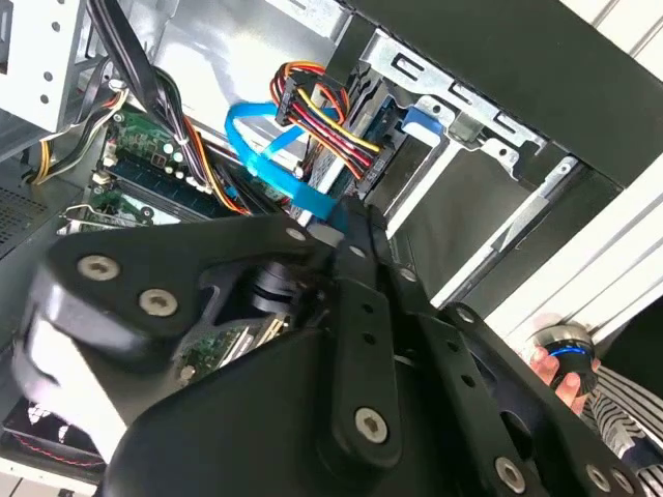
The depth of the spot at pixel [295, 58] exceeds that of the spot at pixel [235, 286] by 20.2 centimeters.
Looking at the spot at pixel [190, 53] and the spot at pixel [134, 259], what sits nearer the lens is the spot at pixel [134, 259].
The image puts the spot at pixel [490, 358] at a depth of 11.0 centimeters.
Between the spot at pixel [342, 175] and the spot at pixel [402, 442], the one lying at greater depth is the spot at pixel [342, 175].
